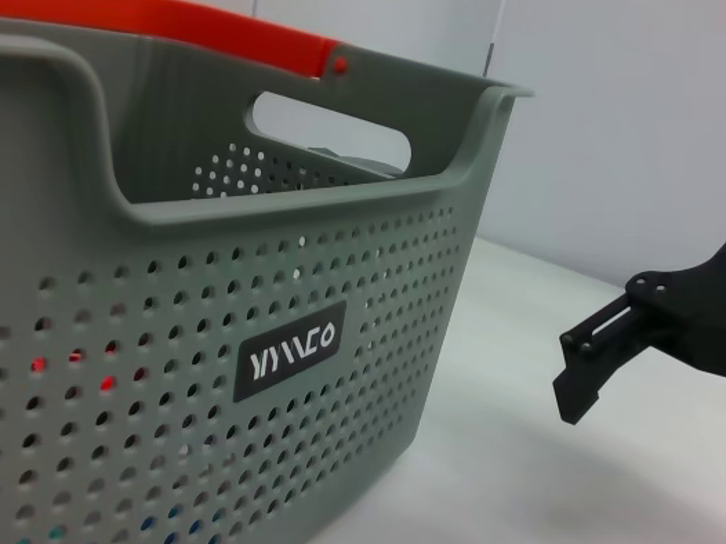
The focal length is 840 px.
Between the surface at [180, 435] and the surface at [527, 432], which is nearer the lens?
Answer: the surface at [180, 435]
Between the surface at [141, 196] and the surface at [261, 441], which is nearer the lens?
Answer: the surface at [261, 441]
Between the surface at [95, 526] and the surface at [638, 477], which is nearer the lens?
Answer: the surface at [95, 526]
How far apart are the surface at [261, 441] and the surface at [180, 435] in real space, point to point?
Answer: 0.044 m
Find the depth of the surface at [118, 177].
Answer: 0.510 m
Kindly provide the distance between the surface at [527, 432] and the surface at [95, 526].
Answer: 0.318 m
